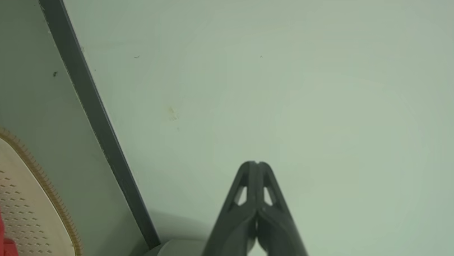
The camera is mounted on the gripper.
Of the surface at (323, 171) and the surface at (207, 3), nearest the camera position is the surface at (207, 3).
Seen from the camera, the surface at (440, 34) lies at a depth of 45.2 centimetres.
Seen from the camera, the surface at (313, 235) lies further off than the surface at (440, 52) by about 24.7 centimetres.
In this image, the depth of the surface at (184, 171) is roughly 70.0 centimetres.
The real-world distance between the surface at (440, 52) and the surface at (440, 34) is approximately 3.4 centimetres.
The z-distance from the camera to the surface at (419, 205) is 60.0 centimetres.
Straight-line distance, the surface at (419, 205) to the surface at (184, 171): 59.3 centimetres.
